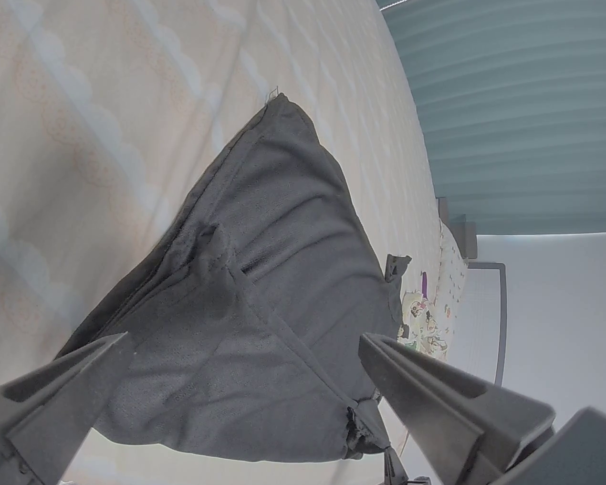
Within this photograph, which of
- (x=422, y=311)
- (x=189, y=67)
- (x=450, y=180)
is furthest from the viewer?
(x=450, y=180)

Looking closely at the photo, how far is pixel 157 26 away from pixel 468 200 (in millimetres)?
2117

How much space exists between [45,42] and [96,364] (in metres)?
0.161

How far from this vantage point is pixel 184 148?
13.9cm

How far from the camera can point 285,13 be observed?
23.4cm

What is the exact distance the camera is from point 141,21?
0.102 m

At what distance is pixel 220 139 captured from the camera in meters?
0.165

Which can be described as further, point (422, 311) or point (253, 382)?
point (422, 311)

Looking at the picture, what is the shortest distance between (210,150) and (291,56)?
17.6cm

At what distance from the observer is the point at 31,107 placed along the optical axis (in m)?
0.062

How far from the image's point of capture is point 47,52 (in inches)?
2.40

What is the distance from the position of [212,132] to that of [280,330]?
0.567 ft

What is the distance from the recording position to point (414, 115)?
3.302 ft

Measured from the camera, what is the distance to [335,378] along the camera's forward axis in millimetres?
332

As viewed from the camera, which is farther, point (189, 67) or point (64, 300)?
point (189, 67)

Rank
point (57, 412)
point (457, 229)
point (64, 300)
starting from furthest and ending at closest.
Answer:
point (457, 229) → point (64, 300) → point (57, 412)

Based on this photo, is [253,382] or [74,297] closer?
[74,297]

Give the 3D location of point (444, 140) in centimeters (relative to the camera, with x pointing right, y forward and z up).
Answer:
(93.6, 146.5, 62.0)

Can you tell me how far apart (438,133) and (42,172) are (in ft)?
5.957

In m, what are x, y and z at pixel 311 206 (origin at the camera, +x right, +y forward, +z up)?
(0.009, 0.254, 0.036)

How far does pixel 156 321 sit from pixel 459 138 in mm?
1821

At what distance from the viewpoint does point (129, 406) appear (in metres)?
0.105

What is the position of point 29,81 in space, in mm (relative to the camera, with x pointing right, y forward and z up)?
(-129, 58, 79)
